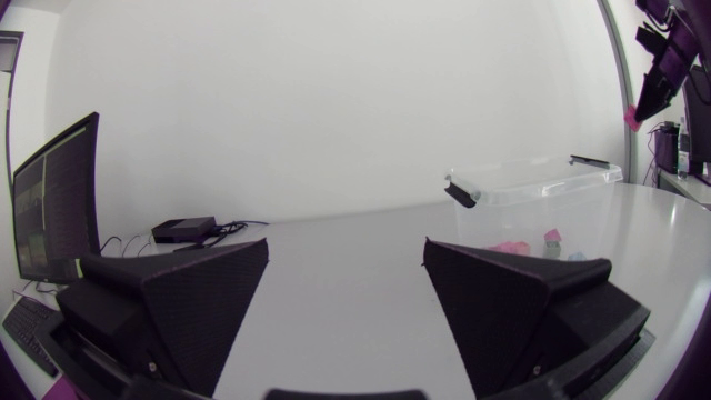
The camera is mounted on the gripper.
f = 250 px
Give me the depth of the black box at [183, 229].
(A) 99.1 cm
(B) 142.1 cm
(C) 69.2 cm
C
The spot at pixel [479, 282] and the spot at pixel [504, 68]: which one is nearer to the camera?
(A) the spot at pixel [479, 282]
(B) the spot at pixel [504, 68]
A
how about the spot at pixel [224, 347], is it farther than 13 cm from the camera
(A) Yes
(B) No
B
